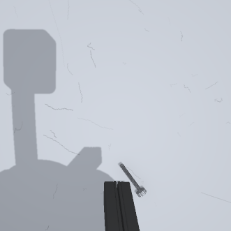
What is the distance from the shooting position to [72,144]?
6.73 inches

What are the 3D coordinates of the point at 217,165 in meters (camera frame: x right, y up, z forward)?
(0.075, -0.038, 0.185)

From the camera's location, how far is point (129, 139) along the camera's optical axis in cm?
17.6

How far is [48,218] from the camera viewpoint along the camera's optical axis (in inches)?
6.74

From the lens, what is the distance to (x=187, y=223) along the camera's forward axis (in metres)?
0.185

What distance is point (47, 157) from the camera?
16.9cm

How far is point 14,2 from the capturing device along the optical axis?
0.530ft

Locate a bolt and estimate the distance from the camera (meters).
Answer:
[139,190], 0.174 meters

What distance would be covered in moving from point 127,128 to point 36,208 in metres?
0.088

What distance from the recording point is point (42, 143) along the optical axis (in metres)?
0.168

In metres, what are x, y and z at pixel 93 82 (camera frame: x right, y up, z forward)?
(-0.016, 0.024, 0.171)

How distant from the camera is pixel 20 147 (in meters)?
0.166
